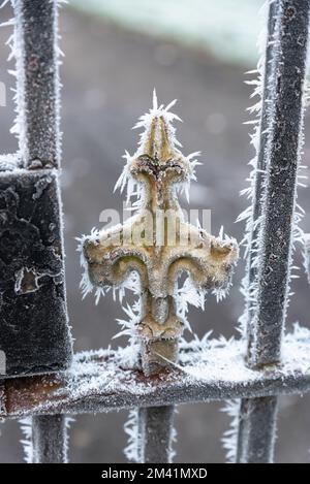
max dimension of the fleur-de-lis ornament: 13.5 centimetres.
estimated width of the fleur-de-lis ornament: 7.2 centimetres.
